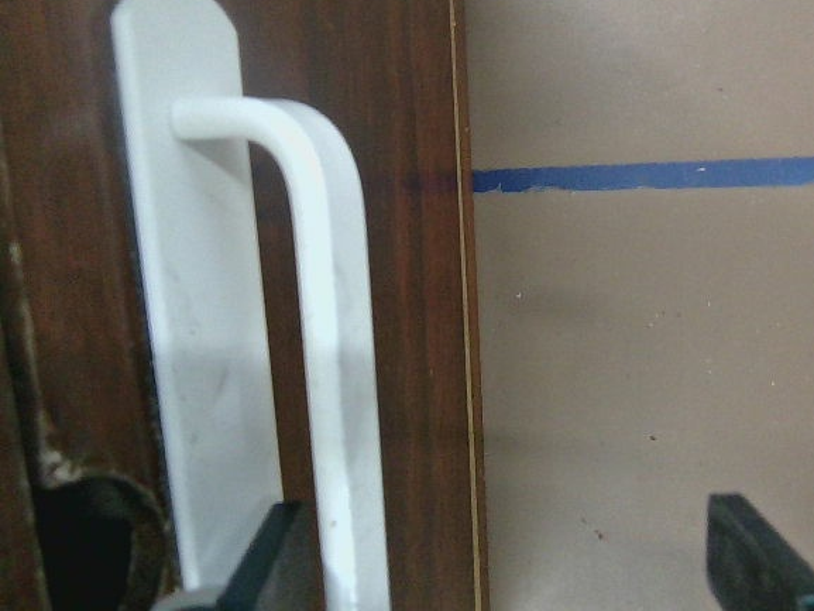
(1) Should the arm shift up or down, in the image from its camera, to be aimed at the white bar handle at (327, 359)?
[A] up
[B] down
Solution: [A]
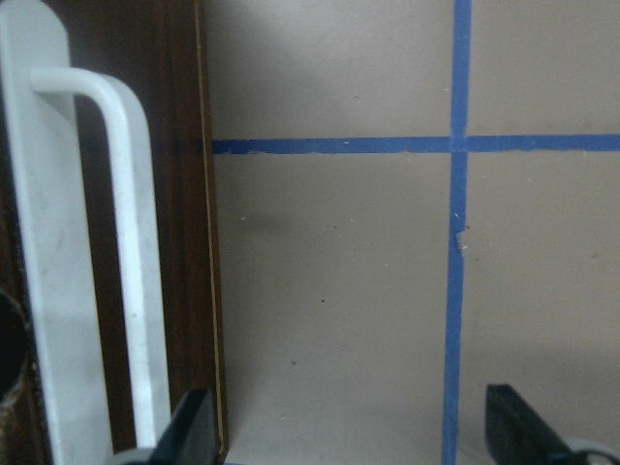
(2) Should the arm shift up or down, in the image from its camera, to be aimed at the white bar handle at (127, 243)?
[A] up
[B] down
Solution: [A]
